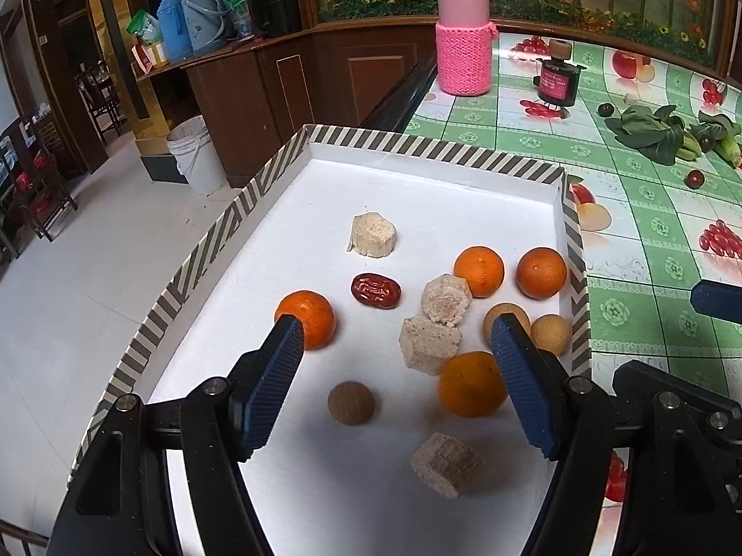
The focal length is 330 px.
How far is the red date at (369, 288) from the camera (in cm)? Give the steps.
Physical size ≈ 2.9 cm
Edge pixels: (351, 284), (400, 296)
Size in the image = √((400 − 351)² + (296 − 284)²) = 50 px
Depth = focal length × physical size ÷ size in the image = 330 × 2.9 ÷ 50 = 19.1 cm
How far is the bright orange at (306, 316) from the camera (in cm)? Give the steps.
Physical size ≈ 3.2 cm
Edge pixels: (286, 296), (330, 339)
Size in the image = √((330 − 286)² + (339 − 296)²) = 62 px
Depth = focal length × physical size ÷ size in the image = 330 × 3.2 ÷ 62 = 17.0 cm
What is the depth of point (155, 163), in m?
1.680
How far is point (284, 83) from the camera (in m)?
1.238
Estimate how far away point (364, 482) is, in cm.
12.3
